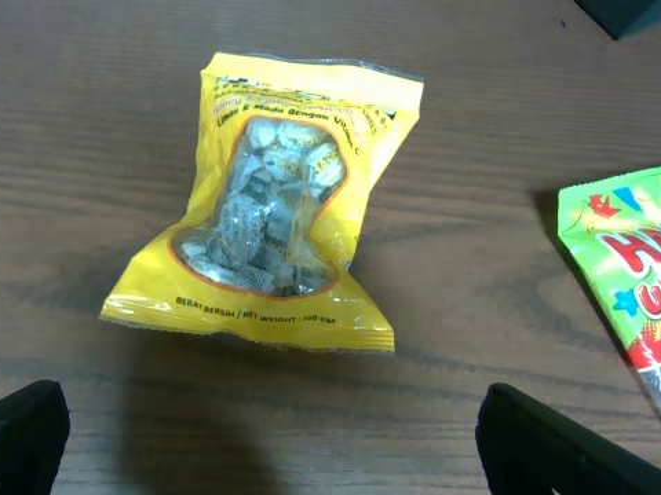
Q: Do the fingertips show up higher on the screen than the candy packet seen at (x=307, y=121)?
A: No
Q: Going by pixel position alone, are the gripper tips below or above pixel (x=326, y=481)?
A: Above
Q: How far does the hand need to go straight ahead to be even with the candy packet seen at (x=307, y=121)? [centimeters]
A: 11.8 cm
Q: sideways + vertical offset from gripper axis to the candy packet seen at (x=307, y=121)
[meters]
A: Right: 0.016 m, up: 0.038 m
